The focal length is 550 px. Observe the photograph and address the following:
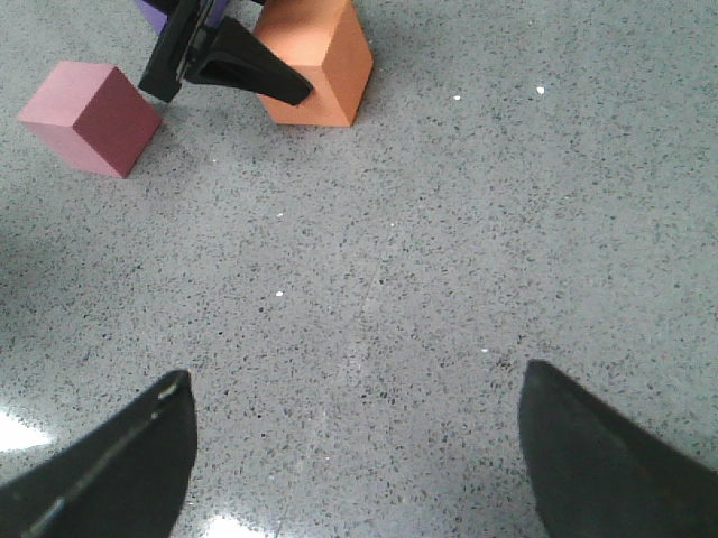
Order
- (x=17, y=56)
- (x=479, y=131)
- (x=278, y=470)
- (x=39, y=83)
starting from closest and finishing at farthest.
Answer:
(x=278, y=470)
(x=479, y=131)
(x=39, y=83)
(x=17, y=56)

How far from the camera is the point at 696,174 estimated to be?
304 millimetres

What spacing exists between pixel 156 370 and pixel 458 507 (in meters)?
0.192

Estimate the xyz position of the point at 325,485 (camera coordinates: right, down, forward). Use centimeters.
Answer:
(-1.5, 11.5, 27.7)

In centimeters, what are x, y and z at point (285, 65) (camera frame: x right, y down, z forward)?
(-4.4, -12.0, 34.8)

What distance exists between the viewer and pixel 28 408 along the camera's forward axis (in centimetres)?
34.7

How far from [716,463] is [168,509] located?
0.237 meters

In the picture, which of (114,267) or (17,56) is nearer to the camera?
(114,267)

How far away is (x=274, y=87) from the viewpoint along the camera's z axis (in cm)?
35.9

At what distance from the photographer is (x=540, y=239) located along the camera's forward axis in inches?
12.19

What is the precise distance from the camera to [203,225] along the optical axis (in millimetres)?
383

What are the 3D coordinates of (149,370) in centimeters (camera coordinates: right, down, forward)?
(-12.5, 7.0, 33.7)

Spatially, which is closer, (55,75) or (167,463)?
(167,463)

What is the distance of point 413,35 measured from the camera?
41.9cm

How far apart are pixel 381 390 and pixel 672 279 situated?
157 millimetres

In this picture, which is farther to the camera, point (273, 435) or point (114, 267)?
point (114, 267)

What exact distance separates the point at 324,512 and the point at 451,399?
83 mm

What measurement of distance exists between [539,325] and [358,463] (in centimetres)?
11.6

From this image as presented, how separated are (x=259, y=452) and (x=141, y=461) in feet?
0.714

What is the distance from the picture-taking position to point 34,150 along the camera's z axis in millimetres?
475

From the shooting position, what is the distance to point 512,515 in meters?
0.249

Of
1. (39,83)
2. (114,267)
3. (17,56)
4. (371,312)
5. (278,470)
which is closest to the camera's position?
(278,470)

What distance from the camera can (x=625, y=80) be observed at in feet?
1.138
